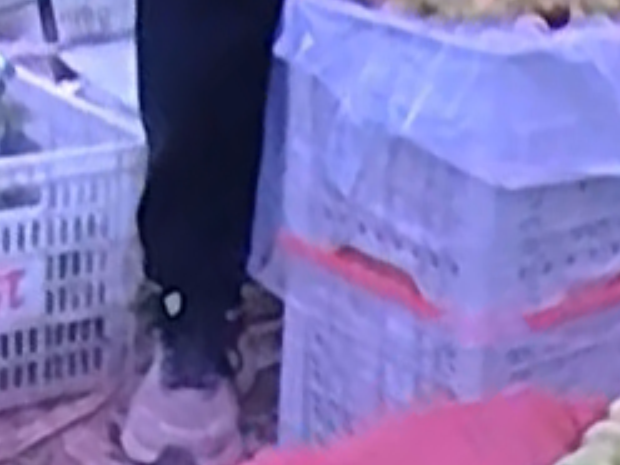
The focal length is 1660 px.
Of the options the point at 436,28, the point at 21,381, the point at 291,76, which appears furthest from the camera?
the point at 21,381

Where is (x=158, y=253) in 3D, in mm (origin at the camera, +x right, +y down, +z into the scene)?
(-164, 23, 1803)

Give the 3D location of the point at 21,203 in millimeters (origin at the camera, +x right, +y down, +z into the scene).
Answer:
(-297, -29, 1694)

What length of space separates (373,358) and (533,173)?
0.268 m

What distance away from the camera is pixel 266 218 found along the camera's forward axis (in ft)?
5.570

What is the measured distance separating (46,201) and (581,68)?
58.6 cm

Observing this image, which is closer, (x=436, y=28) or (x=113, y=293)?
(x=436, y=28)

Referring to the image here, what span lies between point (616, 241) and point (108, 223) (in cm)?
54.6

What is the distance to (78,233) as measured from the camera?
173.7cm

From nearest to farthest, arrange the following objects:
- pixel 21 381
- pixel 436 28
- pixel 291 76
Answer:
pixel 436 28, pixel 291 76, pixel 21 381

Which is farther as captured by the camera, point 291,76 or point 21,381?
point 21,381

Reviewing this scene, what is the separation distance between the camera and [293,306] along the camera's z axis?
1667 mm

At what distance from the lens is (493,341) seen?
1486mm

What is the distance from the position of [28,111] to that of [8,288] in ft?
1.094

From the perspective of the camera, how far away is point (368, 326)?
160.7cm

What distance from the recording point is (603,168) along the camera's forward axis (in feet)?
4.807

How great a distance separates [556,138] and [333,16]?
24.5 cm

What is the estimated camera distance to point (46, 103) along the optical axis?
2015mm

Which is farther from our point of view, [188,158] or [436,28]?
[188,158]

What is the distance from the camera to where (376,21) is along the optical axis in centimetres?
149.8

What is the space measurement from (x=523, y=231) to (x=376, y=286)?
0.170 meters

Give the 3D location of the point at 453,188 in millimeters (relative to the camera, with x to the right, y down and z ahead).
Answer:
(124, -38, 1453)

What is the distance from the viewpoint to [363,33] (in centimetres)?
152.2
